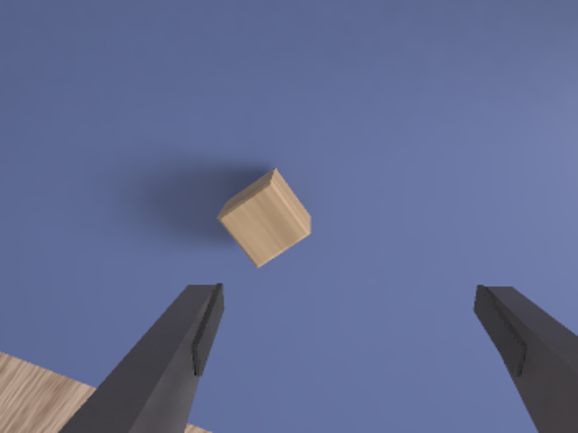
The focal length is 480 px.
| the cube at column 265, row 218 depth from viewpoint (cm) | 22 |
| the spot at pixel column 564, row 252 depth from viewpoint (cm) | 25 |
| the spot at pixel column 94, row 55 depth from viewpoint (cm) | 23 |
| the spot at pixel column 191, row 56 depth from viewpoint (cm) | 23 |
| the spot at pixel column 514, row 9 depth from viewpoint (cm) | 22 |
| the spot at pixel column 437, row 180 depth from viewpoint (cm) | 24 |
